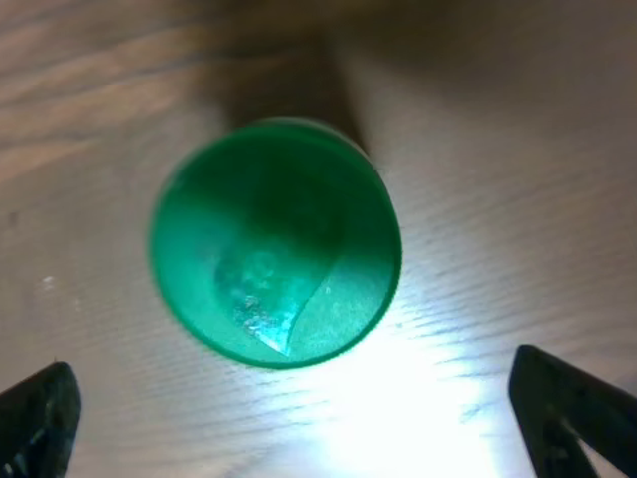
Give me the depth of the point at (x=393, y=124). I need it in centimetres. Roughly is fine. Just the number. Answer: 18
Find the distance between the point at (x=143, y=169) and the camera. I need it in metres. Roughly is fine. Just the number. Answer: 0.19
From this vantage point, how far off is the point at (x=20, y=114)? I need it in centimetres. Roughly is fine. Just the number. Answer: 18
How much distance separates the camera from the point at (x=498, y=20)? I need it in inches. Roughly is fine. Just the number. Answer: 7
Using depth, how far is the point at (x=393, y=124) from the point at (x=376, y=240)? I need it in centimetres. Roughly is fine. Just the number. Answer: 9
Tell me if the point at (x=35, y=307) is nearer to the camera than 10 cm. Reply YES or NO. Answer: NO
